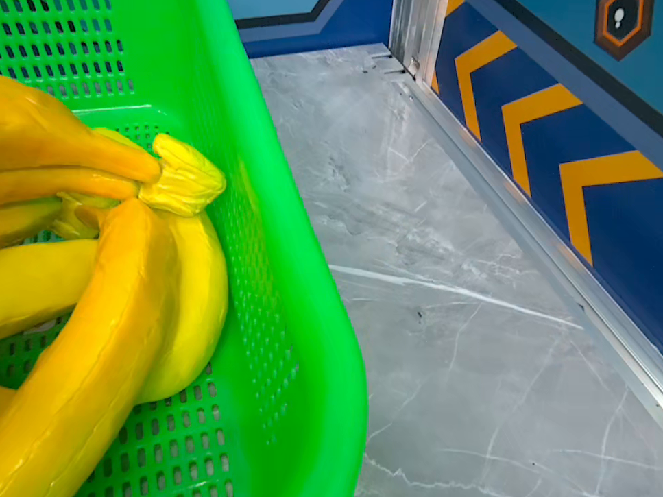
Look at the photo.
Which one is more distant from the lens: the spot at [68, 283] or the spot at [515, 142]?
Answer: spot at [515, 142]
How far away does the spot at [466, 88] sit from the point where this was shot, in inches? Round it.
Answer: 18
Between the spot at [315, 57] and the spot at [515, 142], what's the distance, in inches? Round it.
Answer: 8
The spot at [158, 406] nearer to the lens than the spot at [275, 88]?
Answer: Yes.
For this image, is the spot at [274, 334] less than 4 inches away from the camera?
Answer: No.
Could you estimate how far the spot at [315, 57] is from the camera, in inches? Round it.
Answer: 18
